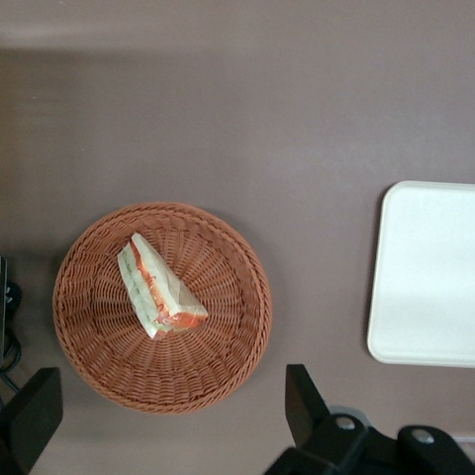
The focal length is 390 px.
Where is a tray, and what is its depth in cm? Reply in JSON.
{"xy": [458, 276], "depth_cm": 55.6}
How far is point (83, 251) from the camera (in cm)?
51.0
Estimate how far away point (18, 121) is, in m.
0.530
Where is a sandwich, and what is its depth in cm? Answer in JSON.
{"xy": [157, 287], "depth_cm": 45.8}
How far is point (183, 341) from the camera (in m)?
0.558
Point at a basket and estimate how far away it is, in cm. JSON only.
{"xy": [222, 346], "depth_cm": 55.8}
